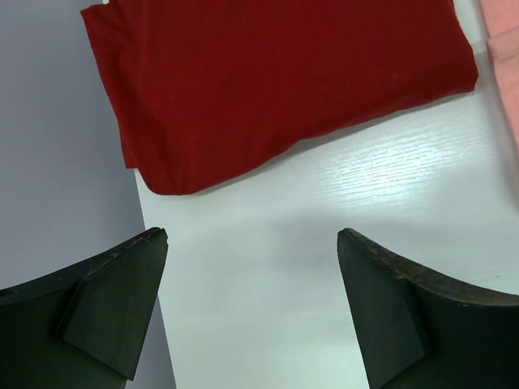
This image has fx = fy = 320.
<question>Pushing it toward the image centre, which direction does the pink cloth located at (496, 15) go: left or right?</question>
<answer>left</answer>
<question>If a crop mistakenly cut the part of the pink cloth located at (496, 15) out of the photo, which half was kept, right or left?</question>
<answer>left</answer>
